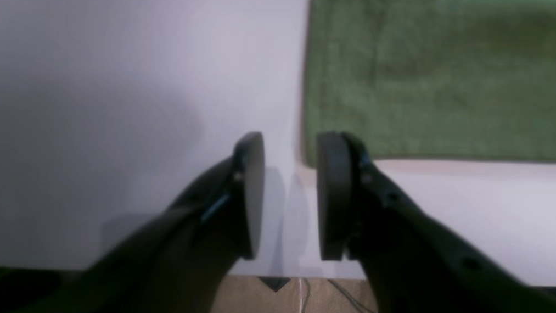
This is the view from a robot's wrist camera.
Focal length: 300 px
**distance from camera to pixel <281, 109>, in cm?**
17.3cm.

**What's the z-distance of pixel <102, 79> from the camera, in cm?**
18.0cm.

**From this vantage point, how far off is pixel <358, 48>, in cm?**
16.7cm.

